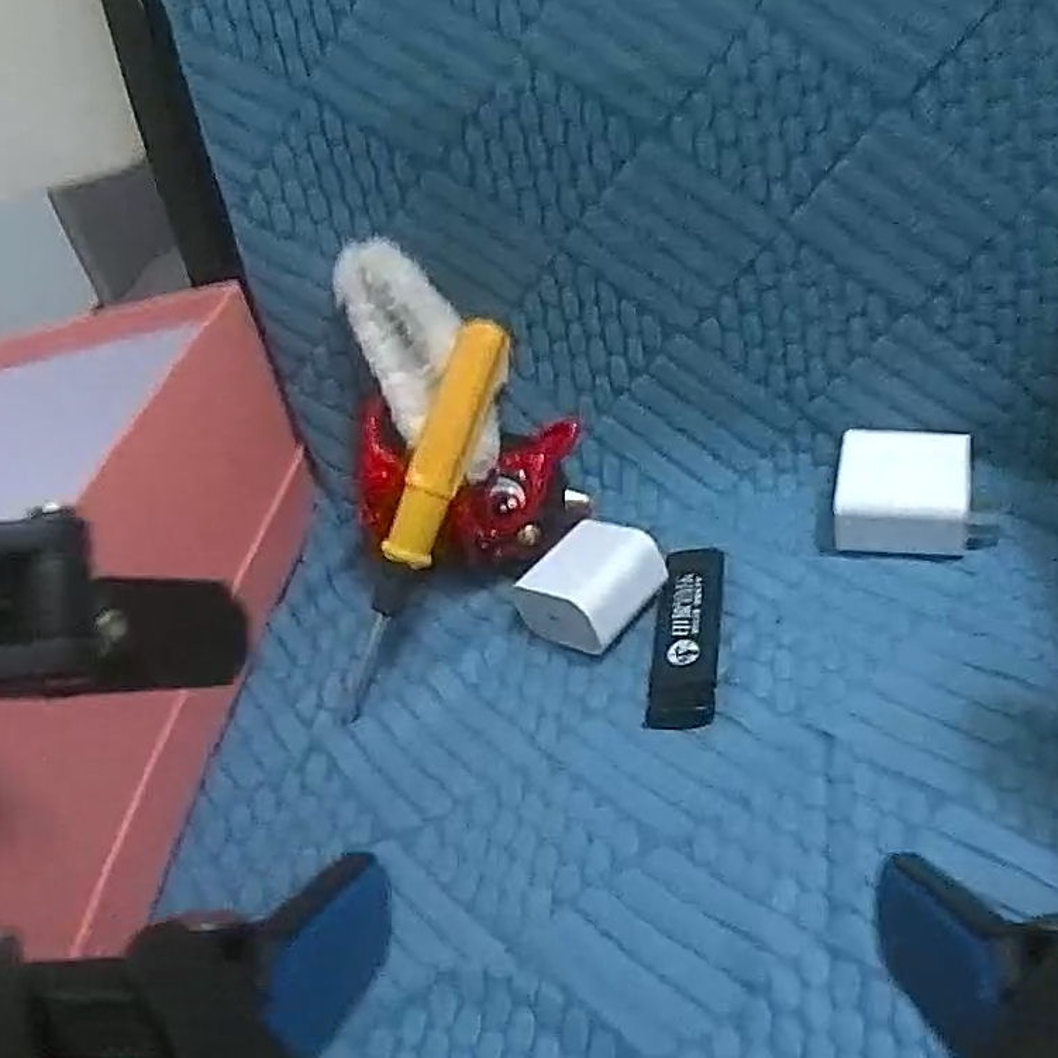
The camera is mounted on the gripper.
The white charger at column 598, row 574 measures 5.5 centimeters across.
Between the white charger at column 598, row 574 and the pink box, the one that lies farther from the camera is the white charger.
